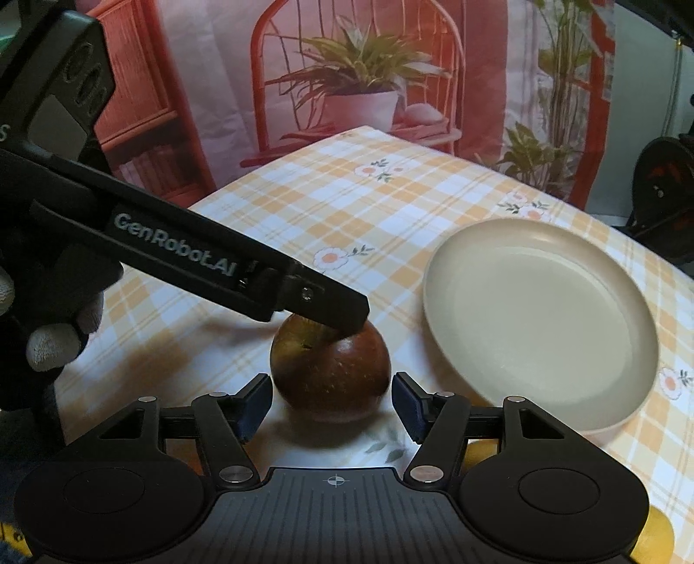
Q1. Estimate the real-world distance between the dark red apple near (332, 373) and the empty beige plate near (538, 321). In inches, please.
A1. Close to 6.8 in.

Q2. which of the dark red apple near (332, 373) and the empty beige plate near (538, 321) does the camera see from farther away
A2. The empty beige plate sits farther back.

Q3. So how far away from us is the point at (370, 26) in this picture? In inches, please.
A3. Around 16.3 in.

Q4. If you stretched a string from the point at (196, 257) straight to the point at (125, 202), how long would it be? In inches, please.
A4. They're about 1.0 in apart.

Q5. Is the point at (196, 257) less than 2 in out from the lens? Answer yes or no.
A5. No

